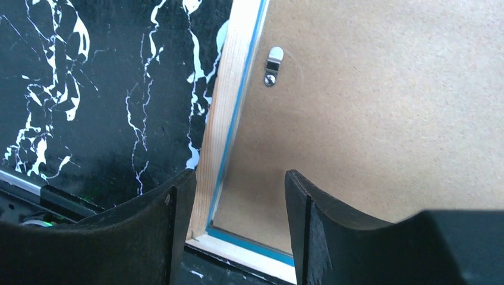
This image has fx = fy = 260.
If the robot picked up the small metal clip, it would carry it to the brown board @ (377, 117) by moving it to the right in the frame.
Considering only the image's vertical axis, the way the small metal clip lies from the brown board @ (377, 117) is up.
